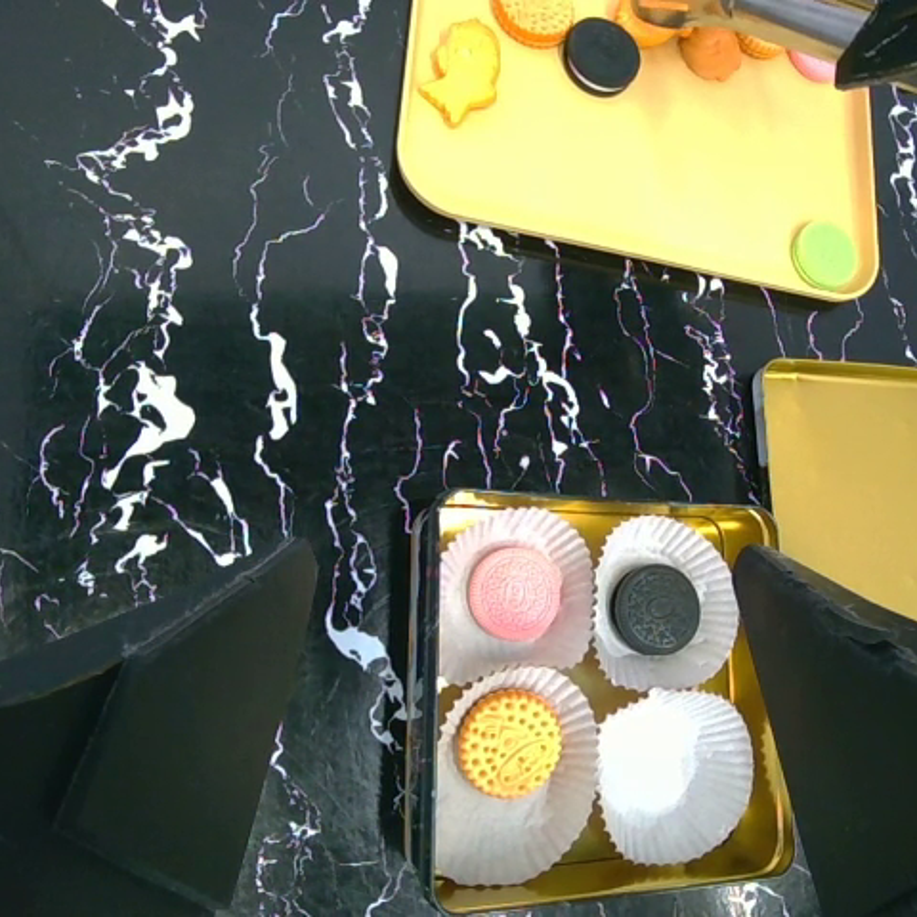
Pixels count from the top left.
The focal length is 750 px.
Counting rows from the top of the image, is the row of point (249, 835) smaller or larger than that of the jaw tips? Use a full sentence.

The row number is larger for point (249, 835).

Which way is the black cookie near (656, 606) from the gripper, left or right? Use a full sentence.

For alignment with the black cookie near (656, 606), the direction of travel is right.

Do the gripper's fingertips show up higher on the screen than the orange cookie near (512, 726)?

Yes.

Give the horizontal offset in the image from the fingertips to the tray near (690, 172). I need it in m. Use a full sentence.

Measured sideways from the fingers, the position of the tray near (690, 172) is 0.095 m to the right.

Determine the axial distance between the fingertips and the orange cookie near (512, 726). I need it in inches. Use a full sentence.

To be level with the orange cookie near (512, 726), the gripper must still advance 1.8 in.

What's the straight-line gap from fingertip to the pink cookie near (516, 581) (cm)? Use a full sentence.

Measured at the fingertips, my distance to the pink cookie near (516, 581) is 21.1 cm.

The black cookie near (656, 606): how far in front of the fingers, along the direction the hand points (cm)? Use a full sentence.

The along-axis distance from the fingertips to the black cookie near (656, 606) works out to 10.8 cm.

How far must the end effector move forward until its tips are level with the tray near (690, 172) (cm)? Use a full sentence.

The forward distance from the fingertips along the gripper's axis to the tray near (690, 172) is 34.8 cm.

